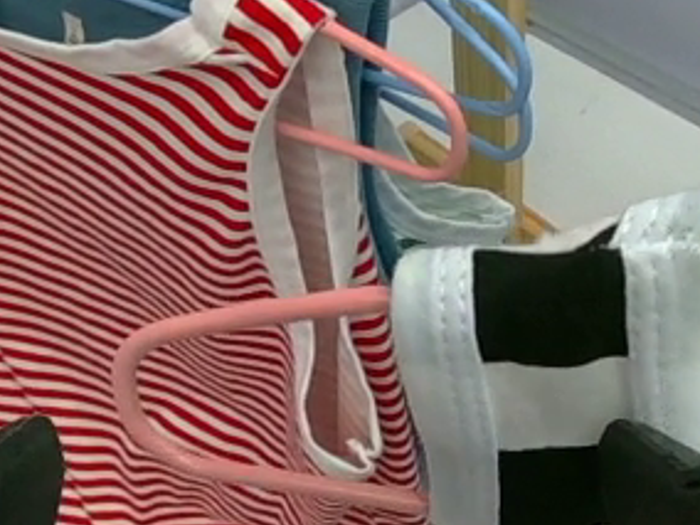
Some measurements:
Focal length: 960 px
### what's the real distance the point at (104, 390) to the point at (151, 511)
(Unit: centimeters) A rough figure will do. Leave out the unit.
8

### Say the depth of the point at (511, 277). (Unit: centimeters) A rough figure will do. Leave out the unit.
14

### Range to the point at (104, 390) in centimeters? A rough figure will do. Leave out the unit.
47

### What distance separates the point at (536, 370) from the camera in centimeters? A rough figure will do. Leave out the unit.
14

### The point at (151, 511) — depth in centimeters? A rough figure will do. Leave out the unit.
50

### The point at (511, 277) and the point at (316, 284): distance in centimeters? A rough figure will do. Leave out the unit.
19

